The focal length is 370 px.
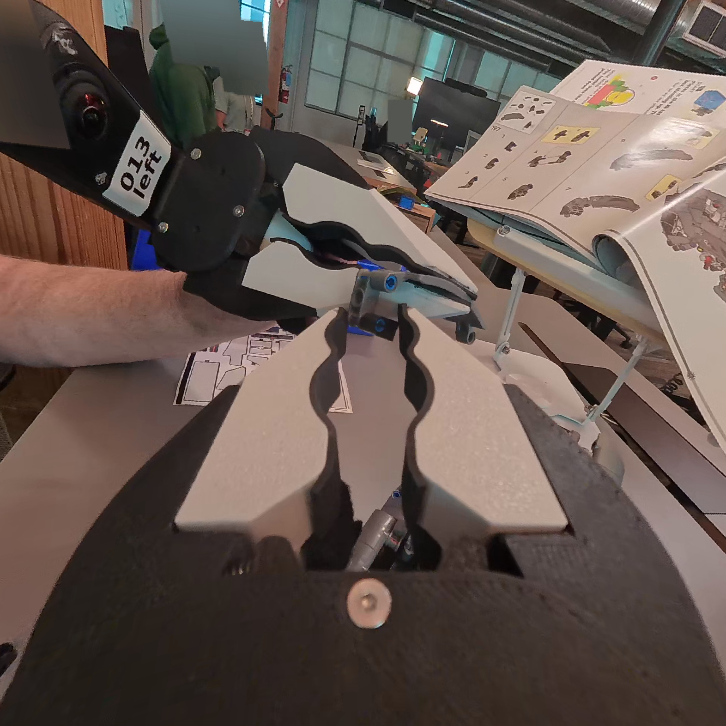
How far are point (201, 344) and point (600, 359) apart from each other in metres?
0.622

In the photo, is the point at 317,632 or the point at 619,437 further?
the point at 619,437

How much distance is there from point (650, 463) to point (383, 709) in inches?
20.34

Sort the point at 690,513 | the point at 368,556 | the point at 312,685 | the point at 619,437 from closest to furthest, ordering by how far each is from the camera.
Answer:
the point at 312,685, the point at 368,556, the point at 690,513, the point at 619,437

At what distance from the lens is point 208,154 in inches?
7.10

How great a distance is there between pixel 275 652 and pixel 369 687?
1.2 cm

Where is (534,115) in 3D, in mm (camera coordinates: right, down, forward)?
(220, -319, 455)

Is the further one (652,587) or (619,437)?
(619,437)

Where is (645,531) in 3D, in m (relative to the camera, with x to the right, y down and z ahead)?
(0.048, 0.028, 0.062)

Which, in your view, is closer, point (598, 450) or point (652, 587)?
point (652, 587)

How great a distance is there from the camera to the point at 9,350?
1.049 feet

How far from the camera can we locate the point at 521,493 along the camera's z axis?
6.8 centimetres

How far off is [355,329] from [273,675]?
1.492 ft

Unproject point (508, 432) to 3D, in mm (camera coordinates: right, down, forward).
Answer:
(32, 15, 81)

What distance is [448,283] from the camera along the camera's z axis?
14.7 cm

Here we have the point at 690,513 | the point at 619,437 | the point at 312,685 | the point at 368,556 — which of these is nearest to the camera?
the point at 312,685

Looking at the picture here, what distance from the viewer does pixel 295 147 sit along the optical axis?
6.75 inches

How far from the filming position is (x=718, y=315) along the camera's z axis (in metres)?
0.269

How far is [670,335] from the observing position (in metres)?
0.268

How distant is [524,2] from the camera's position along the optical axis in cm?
399.4

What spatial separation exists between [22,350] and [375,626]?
394mm

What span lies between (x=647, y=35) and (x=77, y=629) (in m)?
1.223

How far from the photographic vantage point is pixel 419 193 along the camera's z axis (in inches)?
169.25
